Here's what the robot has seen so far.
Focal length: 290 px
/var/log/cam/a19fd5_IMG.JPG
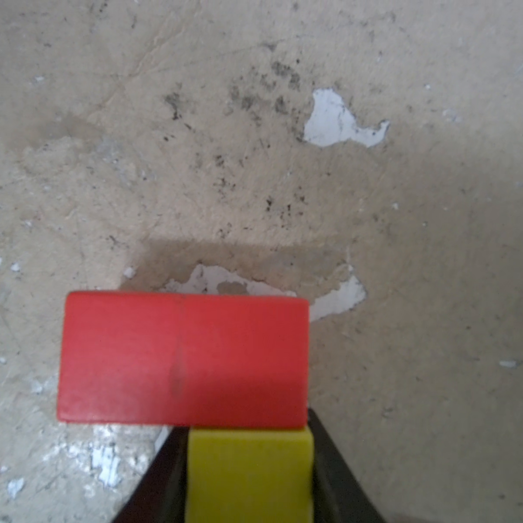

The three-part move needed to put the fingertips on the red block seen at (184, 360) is 14 millimetres left, 35 millimetres up and 8 millimetres back.
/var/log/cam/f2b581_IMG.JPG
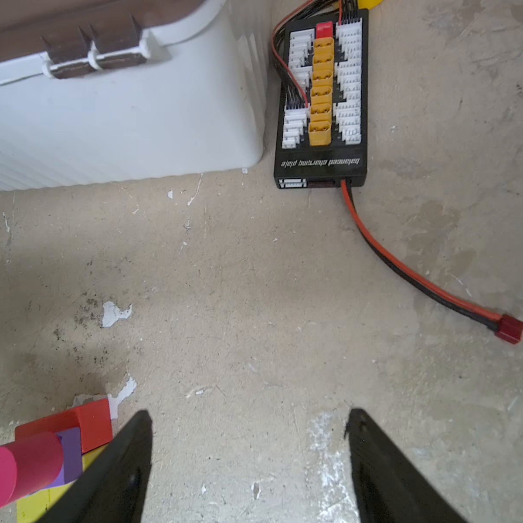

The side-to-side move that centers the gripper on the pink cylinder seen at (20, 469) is 126 millimetres left.
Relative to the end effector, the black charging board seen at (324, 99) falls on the right.
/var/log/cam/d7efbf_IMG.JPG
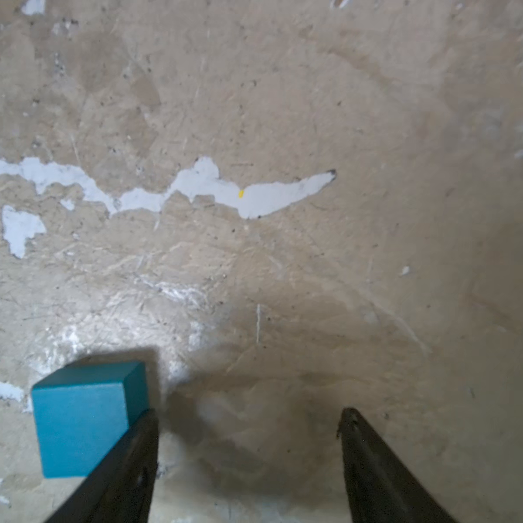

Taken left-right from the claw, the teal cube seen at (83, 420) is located 49 millimetres left.
